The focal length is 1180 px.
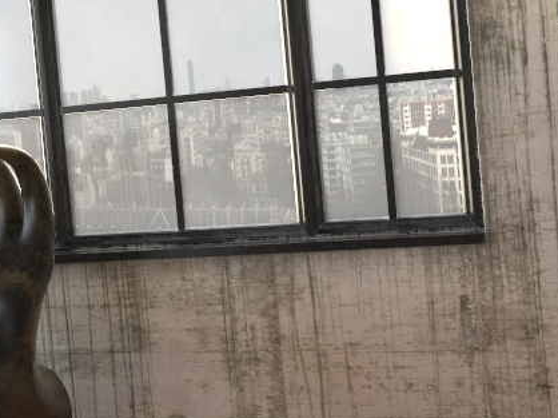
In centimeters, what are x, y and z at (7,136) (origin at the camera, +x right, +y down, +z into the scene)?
(-117, -31, 509)

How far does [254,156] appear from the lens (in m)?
4.73

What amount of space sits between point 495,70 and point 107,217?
1741 millimetres

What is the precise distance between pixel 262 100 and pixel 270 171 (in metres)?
0.28

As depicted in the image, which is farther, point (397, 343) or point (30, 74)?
point (30, 74)

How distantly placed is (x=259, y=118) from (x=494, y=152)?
3.15 ft

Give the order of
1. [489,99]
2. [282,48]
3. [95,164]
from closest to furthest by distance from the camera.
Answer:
[489,99] → [282,48] → [95,164]

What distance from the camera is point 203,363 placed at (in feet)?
15.7

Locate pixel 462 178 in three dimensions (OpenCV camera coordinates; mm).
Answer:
(692, -117, 4465)

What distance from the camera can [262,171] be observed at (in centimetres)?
473

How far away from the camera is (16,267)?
4404mm

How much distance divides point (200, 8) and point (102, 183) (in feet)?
2.79

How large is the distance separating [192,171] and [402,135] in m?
0.89

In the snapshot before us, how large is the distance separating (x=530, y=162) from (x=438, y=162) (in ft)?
1.22

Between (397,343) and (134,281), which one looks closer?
(397,343)

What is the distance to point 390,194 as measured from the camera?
4558 mm

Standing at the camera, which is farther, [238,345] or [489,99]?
[238,345]

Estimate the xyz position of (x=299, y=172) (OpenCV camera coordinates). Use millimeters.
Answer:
(81, -143, 4649)

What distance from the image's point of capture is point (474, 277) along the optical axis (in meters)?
4.39

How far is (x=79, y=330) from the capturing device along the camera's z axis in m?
4.94

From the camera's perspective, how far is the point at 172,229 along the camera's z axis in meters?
4.88

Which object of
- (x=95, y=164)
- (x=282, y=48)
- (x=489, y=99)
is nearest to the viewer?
(x=489, y=99)

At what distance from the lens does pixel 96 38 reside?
16.1 feet
